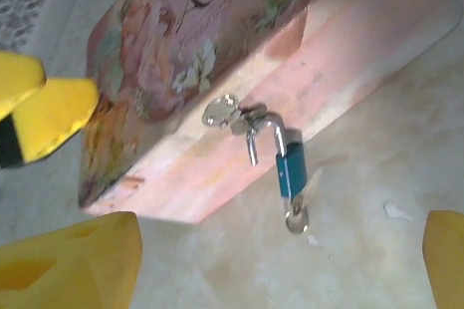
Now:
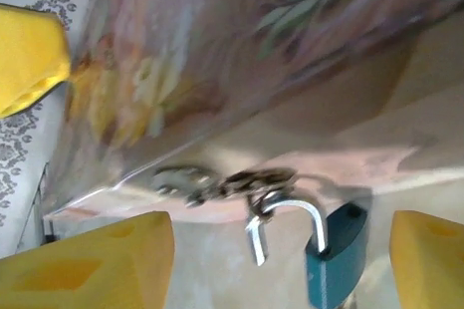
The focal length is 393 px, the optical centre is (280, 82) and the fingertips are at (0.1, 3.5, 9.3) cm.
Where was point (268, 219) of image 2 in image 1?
[256, 133]
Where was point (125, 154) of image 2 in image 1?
[182, 110]
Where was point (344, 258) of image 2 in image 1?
[297, 157]
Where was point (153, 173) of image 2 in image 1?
[206, 108]
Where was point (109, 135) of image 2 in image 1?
[160, 117]
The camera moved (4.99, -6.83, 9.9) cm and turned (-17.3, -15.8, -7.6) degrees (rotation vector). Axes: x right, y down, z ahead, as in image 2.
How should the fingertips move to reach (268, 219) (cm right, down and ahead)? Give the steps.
Match in image 1: (256, 133)
Lens distortion: small
With the camera's turn undone = (256, 133) rotated by (17.3, 15.8, 7.6) degrees = (368, 16)
Parallax in y = 16 - 219 = -203 px
Pixels from centre = 16 - 82 = -66 px
Depth = (focal length * move down - pixels from centre * move ahead) / parallax = (393 * (-6.83) - (-66) * 9.9) / (-203) = (-2684.19 - (-653.4)) / (-203) = -2030.79 / (-203) = 10.0 cm
Right of the camera = (x - centre x) * depth / focal length = (268 - 280) * 10.0 / 393 = -0.3 cm
Down from the camera = (y - centre y) * depth / focal length = (219 - 82) * 10.0 / 393 = 3.5 cm
Offset = (right, down, depth) - fingertips = (-0.3, 3.5, 10.0) - (0.1, 3.5, 9.3) = (-0.4, 0.0, 0.7) cm
Between the fingers? maybe
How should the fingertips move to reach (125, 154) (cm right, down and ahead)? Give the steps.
Match in image 1: (182, 110)
Lens distortion: small
With the camera's turn undone = (182, 110) rotated by (17.3, 15.8, 7.6) degrees = (297, -16)
Parallax in x = 297 - 125 = 172 px
Pixels from centre = 297 - 280 = 17 px
Depth = (focal length * move right - pixels from centre * move ahead) / parallax = (393 * 4.99 - 17 * 9.9) / 172 = (1961.07 - 168.3) / 172 = 1792.77 / 172 = 10.4 cm
Right of the camera = (x - centre x) * depth / focal length = (125 - 280) * 10.4 / 393 = -4.1 cm
Down from the camera = (y - centre y) * depth / focal length = (154 - 82) * 10.4 / 393 = 1.9 cm
Offset = (right, down, depth) - fingertips = (-4.1, 1.9, 10.4) - (0.1, 3.5, 9.3) = (-4.2, -1.6, 1.1) cm
Between the fingers? no
